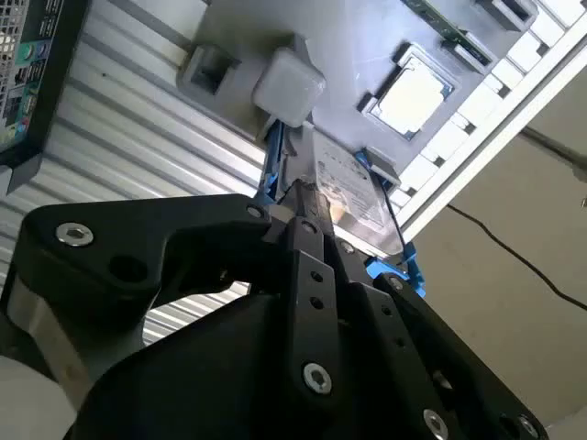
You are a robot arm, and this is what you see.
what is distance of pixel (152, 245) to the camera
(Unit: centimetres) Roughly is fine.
Approx. 8 cm.
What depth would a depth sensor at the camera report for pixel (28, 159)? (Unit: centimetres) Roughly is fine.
Approx. 32 cm.
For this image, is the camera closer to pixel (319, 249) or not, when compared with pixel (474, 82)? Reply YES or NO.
YES.
